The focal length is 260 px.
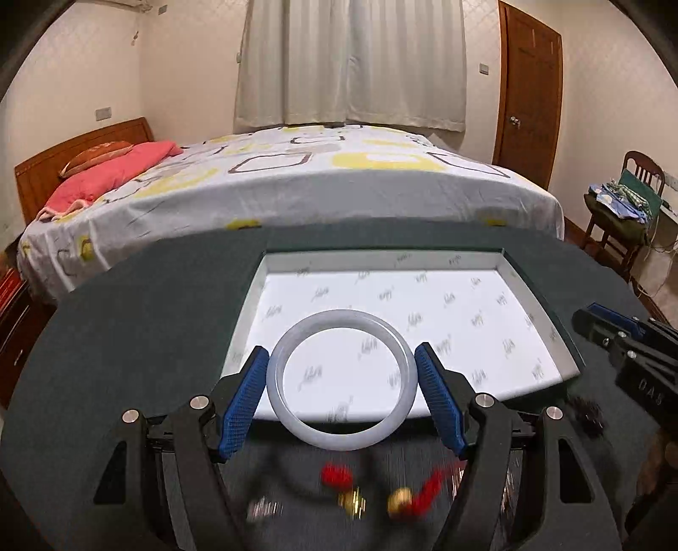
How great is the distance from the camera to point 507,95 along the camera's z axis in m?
1.358

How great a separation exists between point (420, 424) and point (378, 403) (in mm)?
38

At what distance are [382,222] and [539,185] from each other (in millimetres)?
2440

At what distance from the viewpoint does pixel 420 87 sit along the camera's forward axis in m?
1.368

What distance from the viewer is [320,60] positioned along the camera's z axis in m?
1.239

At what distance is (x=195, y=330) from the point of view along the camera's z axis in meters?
0.256

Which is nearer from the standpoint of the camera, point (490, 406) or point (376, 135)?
point (490, 406)

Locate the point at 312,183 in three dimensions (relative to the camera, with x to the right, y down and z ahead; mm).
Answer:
(-58, -197, 486)

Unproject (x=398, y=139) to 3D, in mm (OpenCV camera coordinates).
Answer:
(251, -636, 1008)

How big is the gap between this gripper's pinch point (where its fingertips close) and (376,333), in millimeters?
20

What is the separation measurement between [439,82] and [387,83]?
1.308ft

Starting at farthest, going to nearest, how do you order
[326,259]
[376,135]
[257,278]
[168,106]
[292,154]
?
1. [168,106]
2. [376,135]
3. [292,154]
4. [326,259]
5. [257,278]

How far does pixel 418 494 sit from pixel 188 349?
0.824 ft

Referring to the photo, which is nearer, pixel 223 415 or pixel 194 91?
pixel 223 415

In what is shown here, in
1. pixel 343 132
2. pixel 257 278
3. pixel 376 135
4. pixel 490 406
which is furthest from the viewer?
pixel 343 132

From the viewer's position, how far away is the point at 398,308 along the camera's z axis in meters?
0.275

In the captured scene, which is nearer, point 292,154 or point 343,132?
point 292,154

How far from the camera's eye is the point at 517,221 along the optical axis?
1.727 feet

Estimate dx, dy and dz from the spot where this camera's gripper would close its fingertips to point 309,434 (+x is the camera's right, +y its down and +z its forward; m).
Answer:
(-0.013, 0.029, -0.035)

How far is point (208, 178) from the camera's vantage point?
0.544 m

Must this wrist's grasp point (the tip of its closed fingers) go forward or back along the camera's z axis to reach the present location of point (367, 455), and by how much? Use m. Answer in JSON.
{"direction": "forward", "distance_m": 0.026}

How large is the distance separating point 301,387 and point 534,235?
57.4 centimetres

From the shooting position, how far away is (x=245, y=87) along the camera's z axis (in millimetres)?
1318

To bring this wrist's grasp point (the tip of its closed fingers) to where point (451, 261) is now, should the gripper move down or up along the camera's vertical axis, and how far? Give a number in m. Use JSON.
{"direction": "up", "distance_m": 0.063}

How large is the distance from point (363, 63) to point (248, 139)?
0.954 m

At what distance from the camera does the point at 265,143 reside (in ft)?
3.247

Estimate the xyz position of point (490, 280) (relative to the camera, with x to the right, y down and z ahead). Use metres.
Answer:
(0.201, -0.004, 0.310)
